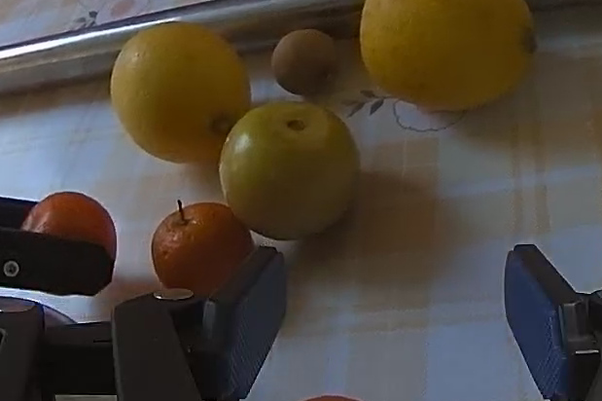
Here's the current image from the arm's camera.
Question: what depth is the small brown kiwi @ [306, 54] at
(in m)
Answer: 0.301

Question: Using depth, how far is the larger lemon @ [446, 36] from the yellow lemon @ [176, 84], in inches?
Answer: 4.0

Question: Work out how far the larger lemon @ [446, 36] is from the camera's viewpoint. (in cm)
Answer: 24.5

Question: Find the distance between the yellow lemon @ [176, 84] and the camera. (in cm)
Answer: 26.7

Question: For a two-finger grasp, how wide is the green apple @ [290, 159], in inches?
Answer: 1.8

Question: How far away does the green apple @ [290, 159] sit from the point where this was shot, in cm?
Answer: 23.1

